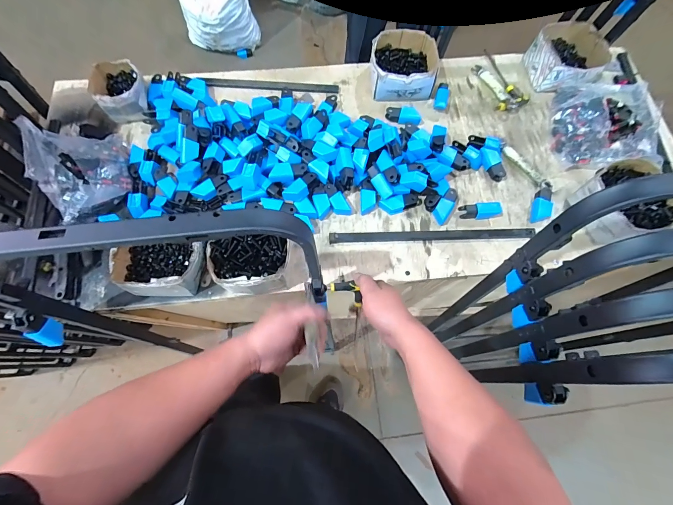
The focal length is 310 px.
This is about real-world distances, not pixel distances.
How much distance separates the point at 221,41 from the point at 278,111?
1444mm

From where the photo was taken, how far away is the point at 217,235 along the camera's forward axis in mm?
351

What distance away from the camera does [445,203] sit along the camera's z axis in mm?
679

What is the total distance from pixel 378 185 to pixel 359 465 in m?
0.524

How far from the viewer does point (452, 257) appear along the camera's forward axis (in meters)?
0.667

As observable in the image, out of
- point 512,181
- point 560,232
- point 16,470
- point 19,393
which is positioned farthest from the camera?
point 19,393

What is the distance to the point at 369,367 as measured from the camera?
128.1 cm

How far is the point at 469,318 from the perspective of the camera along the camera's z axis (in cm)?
77.0

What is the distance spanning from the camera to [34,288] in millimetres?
630

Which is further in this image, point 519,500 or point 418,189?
point 418,189

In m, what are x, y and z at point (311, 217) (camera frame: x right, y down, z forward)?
(-0.054, -0.078, 0.680)

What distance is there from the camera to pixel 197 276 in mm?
625

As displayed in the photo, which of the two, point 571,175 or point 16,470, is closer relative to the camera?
point 16,470

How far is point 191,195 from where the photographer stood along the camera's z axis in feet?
2.291

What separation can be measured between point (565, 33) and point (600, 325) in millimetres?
904

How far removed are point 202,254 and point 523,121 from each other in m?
0.858

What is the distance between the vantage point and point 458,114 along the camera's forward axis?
80.4 centimetres

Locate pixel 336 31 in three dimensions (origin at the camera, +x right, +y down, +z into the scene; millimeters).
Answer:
(-2, -1438, 1996)

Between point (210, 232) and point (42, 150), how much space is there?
0.602m

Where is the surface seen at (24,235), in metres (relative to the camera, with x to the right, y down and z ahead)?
(-0.360, -0.020, 0.353)

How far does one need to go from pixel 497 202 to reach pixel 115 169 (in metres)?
0.862

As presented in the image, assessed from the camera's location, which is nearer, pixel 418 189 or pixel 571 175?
pixel 418 189

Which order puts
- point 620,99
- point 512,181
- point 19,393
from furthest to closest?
point 19,393
point 620,99
point 512,181
